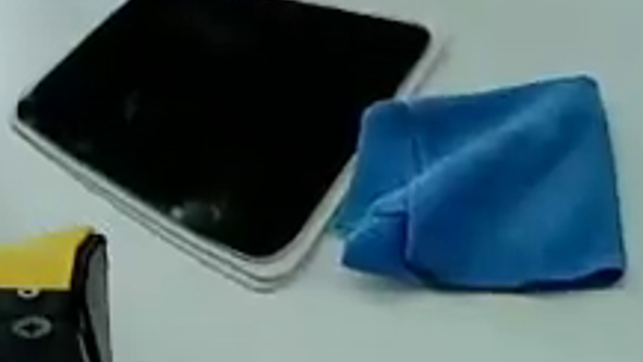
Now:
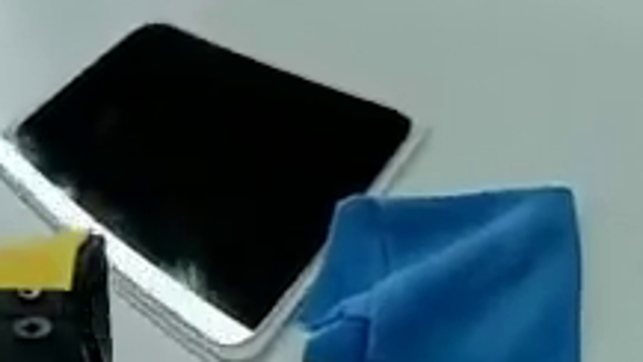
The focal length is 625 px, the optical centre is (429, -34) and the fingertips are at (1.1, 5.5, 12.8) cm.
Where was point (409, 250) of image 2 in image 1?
[441, 146]
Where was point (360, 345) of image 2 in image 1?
[398, 241]
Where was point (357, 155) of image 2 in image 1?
[378, 71]
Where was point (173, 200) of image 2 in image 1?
[198, 135]
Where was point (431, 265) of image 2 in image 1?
[465, 156]
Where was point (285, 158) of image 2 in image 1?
[307, 82]
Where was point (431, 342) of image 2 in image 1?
[471, 233]
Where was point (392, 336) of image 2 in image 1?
[431, 230]
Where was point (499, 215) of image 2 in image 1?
[527, 105]
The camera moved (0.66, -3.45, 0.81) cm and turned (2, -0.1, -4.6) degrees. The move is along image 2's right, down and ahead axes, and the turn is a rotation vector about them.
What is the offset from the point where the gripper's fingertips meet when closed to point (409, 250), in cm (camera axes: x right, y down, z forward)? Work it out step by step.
Same point in image 1: (441, 146)
Lens distortion: too large to triangulate
Estimated depth: about 25.3 cm
Right of the camera: about -0.9 cm
Down from the camera: about 12.4 cm
Offset = (right, down, depth) - fingertips = (-0.9, 12.4, 25.3) - (1.1, 5.5, 12.8) = (-2.0, 6.9, 12.5) cm
Would closing now pinch that exact spot? no
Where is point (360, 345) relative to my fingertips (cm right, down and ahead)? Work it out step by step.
Same point in image 1: (398, 241)
Lens distortion: too large to triangulate
Estimated depth: about 20.7 cm
Right of the camera: about -2.7 cm
Down from the camera: about 14.6 cm
Offset = (right, down, depth) - fingertips = (-2.7, 14.6, 20.7) - (1.1, 5.5, 12.8) = (-3.8, 9.1, 7.9) cm
Would closing now pinch that exact spot? no
